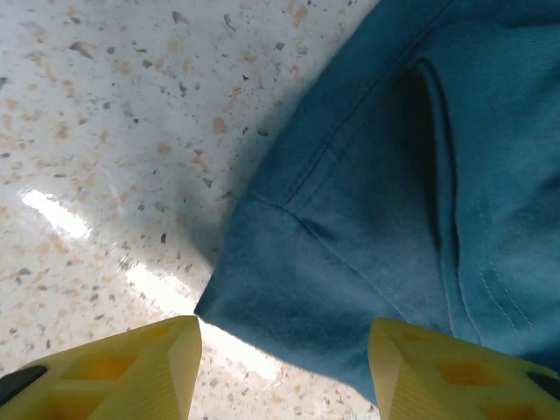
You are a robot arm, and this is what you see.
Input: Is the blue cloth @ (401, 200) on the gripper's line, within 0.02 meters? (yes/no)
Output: No.
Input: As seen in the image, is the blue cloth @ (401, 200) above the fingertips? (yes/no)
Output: Yes.
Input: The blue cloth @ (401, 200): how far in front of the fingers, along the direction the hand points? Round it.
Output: 3 centimeters.
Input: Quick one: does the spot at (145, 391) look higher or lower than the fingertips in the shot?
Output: Lower.
